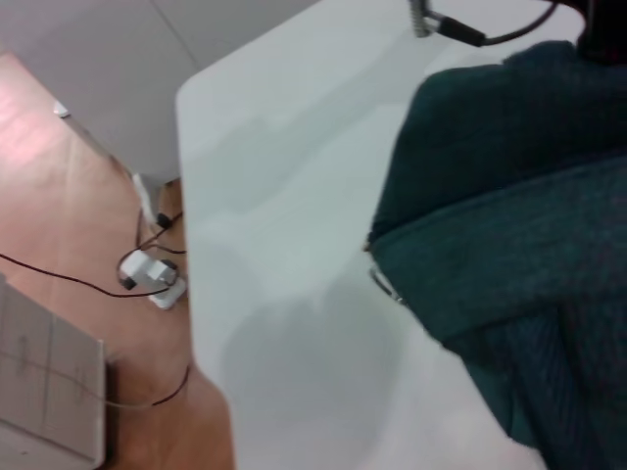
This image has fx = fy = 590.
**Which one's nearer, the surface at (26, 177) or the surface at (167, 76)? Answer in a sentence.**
It's the surface at (167, 76).

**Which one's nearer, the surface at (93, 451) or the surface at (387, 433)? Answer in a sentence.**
It's the surface at (387, 433).

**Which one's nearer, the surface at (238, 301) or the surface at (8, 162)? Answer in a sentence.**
It's the surface at (238, 301).

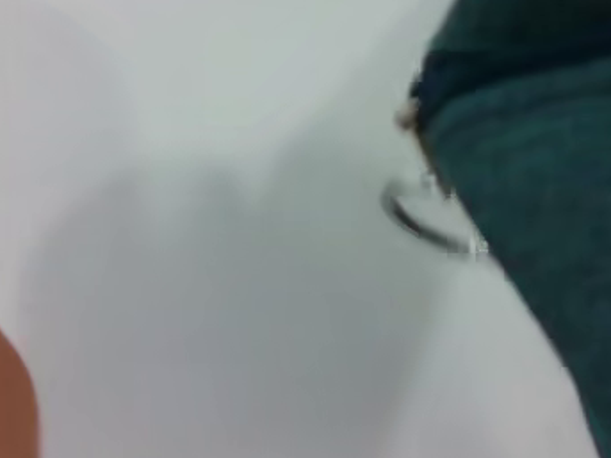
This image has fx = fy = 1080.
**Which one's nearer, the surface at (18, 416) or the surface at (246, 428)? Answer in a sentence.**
It's the surface at (246, 428).

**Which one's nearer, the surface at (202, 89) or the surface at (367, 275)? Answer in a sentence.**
It's the surface at (367, 275).

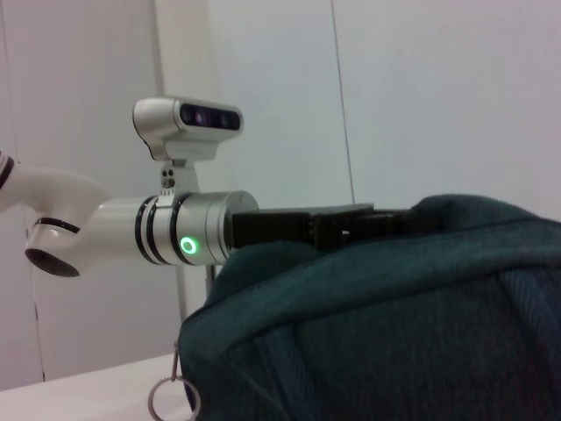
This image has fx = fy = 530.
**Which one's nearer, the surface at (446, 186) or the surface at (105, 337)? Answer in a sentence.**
It's the surface at (446, 186).

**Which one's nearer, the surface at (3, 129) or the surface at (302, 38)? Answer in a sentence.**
It's the surface at (302, 38).

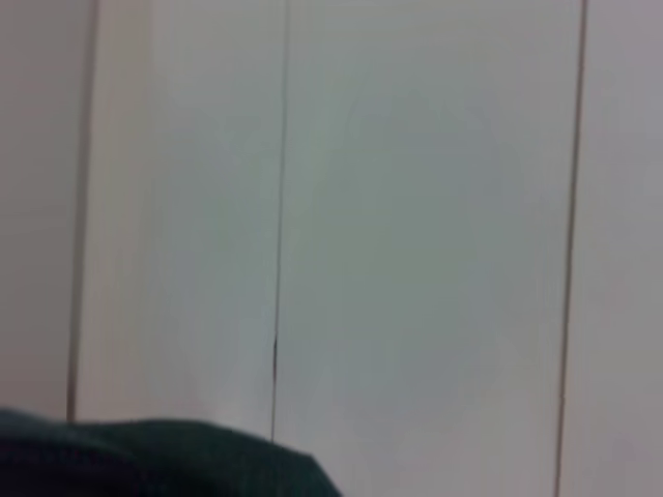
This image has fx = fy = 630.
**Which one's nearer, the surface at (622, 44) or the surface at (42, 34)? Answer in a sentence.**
It's the surface at (622, 44).

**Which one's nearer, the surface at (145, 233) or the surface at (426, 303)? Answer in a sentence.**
It's the surface at (426, 303).

